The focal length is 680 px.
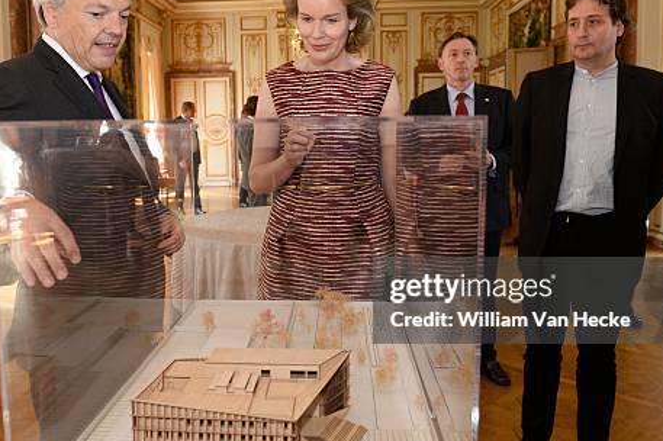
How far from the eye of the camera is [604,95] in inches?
98.1

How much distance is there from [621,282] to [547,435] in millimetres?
754

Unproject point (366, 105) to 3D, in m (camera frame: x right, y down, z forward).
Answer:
(0.07, -0.22, 1.28)

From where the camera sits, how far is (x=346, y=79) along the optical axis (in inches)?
52.0

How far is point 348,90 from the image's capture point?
130 centimetres

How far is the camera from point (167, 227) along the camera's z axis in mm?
987

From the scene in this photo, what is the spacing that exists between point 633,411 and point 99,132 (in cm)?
326

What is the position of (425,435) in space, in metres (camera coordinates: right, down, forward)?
(0.13, 0.30, 0.95)

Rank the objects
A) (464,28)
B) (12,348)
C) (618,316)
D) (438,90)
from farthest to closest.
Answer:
1. (464,28)
2. (438,90)
3. (618,316)
4. (12,348)

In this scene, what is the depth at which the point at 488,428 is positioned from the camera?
125 inches

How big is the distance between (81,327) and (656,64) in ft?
29.2

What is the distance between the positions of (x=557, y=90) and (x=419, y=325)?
181 cm

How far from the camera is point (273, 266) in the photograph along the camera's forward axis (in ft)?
3.46

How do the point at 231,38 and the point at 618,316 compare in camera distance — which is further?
the point at 231,38

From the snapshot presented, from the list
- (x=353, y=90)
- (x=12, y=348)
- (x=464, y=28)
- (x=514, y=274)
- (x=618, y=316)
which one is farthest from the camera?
(x=464, y=28)

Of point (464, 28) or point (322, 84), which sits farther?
point (464, 28)

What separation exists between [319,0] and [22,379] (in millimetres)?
888

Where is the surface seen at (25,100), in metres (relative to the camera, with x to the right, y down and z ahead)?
(-0.55, -0.22, 1.19)

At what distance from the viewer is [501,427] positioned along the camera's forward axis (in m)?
3.19

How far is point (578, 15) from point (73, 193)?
2091 mm

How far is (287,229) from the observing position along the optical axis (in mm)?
1033

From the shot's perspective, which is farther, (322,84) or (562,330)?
(562,330)

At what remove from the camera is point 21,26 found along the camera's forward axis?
8168 millimetres
